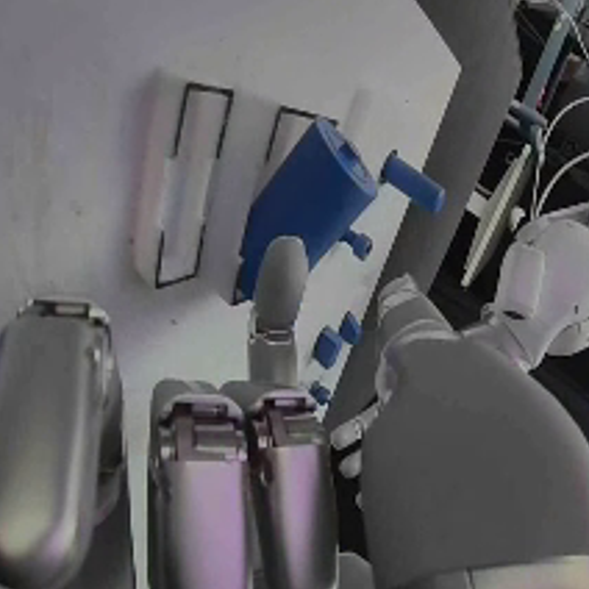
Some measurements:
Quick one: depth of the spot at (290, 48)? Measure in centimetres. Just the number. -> 13.7
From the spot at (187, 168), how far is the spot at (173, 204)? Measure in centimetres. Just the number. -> 1.0
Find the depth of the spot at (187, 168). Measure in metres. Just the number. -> 0.113
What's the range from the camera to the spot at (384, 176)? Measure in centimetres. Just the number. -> 23.9
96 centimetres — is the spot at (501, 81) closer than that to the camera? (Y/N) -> Y.
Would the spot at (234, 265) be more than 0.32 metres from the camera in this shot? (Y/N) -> N.
